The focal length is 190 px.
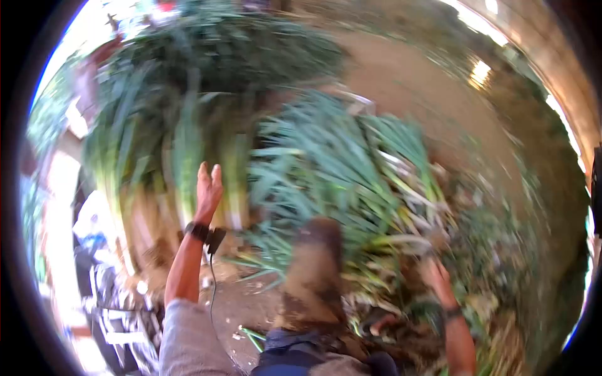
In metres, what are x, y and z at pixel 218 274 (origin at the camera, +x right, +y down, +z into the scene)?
(-0.413, 0.360, 0.703)

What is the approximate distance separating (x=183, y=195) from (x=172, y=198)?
0.06 metres

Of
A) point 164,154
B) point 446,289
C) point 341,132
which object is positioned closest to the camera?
point 446,289

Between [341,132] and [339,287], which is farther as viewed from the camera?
[341,132]

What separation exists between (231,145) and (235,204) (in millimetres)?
271

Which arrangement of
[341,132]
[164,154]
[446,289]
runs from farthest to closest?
[341,132], [164,154], [446,289]

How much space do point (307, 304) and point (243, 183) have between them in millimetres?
621

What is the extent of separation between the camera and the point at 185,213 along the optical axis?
2.019ft

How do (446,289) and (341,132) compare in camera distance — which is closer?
(446,289)

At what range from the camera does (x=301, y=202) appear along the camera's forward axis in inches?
33.05

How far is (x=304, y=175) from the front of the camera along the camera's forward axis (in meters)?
0.82

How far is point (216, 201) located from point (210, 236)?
0.09 metres

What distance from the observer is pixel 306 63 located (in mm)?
1171

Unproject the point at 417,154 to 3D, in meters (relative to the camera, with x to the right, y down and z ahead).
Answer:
(0.508, -0.179, 0.841)

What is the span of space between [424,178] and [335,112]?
57.5cm

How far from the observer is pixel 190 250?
13.09 inches

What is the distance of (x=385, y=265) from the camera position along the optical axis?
2.696ft

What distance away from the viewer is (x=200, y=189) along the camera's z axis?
0.42 meters

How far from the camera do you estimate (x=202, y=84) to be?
892mm

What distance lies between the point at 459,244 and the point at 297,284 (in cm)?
103.0

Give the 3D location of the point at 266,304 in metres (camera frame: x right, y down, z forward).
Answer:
(-0.223, 0.523, 0.756)

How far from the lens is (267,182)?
2.804 ft
